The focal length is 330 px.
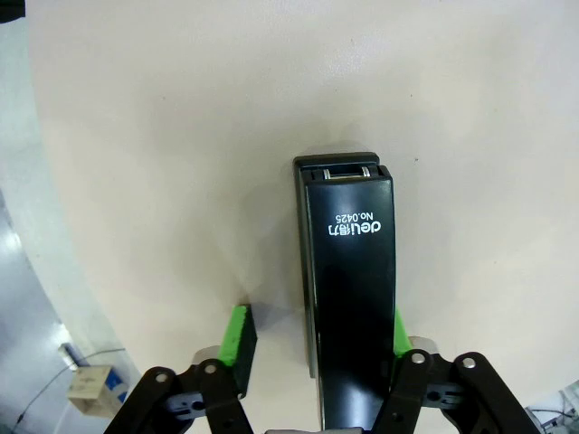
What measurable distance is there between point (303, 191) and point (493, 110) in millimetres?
91

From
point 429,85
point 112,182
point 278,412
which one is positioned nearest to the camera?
point 429,85

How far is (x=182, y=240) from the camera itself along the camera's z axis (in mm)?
142

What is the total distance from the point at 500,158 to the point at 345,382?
11.1cm

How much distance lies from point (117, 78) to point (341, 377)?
148 millimetres

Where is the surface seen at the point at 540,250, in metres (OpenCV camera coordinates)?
(0.128, 0.014, 0.132)

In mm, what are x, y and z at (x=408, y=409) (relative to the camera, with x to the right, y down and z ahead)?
(32, 50, 75)

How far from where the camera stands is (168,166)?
0.427ft

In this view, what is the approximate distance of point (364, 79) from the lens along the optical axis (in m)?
0.11

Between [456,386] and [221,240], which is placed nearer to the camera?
[456,386]

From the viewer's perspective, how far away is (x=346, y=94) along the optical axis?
4.57 inches

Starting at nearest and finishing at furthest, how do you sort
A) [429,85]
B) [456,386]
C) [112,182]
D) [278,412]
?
[456,386], [429,85], [112,182], [278,412]

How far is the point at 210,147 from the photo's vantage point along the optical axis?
0.13m

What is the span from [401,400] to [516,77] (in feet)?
0.43

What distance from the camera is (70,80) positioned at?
0.383 feet

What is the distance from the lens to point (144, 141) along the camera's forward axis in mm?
126

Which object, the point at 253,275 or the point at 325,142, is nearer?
the point at 325,142

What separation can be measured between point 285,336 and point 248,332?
0.094 feet

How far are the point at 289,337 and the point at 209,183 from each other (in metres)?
0.08

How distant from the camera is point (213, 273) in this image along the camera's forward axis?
14.7 cm

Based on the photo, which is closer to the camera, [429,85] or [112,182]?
[429,85]

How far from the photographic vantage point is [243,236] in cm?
13.9

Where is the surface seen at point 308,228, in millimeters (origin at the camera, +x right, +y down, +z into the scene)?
(6, 2, 95)
